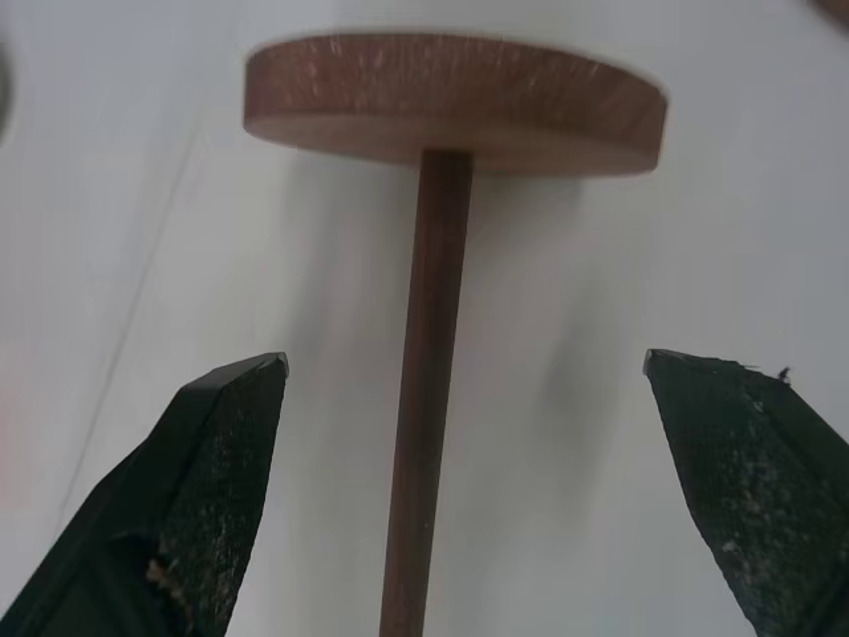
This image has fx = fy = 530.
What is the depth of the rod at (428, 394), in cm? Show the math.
Real size ≈ 1.1 cm
Edge pixels: (401, 392), (447, 396)
Size in pixels = √((447 - 401)² + (396 - 392)²) = 46 px
Distance from the camera = focal length × real size / size in pixels = 530 × 1.1 / 46 = 12.7 cm
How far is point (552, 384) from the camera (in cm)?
15.4
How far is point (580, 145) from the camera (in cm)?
9.3
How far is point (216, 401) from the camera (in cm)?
7.1
